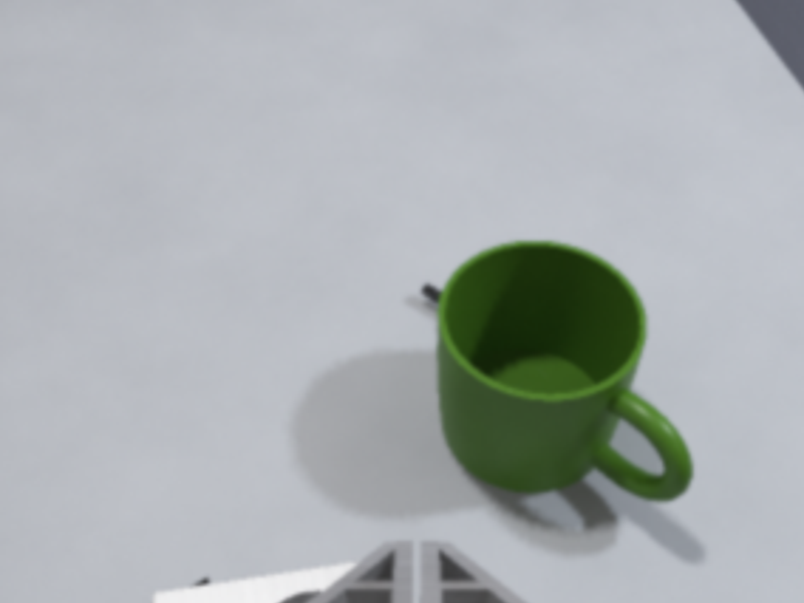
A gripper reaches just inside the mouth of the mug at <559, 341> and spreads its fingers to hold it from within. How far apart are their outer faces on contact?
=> ~6.8 cm
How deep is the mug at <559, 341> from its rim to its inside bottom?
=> ~5.9 cm
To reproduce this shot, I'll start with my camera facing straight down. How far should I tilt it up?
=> ~41 degrees
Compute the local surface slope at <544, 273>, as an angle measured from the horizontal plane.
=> ~89 degrees
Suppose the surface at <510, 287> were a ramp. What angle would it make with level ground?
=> ~88 degrees
